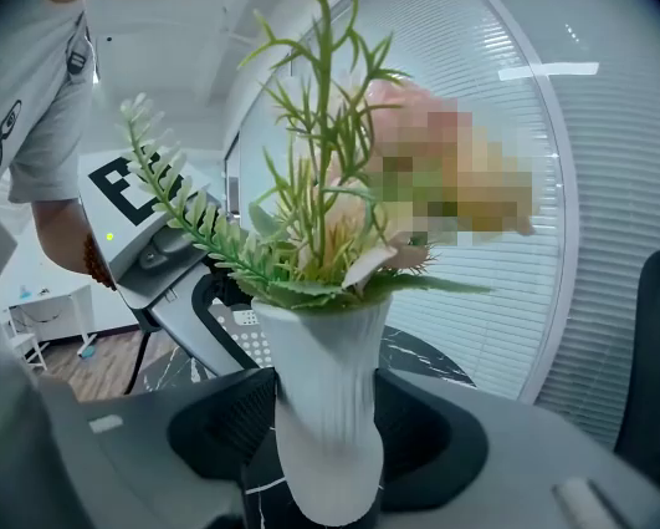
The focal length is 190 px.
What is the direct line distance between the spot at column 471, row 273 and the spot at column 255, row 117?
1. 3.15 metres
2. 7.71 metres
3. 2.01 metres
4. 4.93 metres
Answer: 3. 2.01 metres
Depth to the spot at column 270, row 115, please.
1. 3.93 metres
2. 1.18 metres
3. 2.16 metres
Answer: 2. 1.18 metres
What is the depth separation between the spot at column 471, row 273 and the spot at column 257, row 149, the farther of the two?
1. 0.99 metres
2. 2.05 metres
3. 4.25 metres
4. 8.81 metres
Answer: 1. 0.99 metres
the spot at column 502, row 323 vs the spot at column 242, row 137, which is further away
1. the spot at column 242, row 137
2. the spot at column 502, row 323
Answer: 1. the spot at column 242, row 137
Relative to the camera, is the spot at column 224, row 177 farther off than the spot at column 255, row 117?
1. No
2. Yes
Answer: 2. Yes
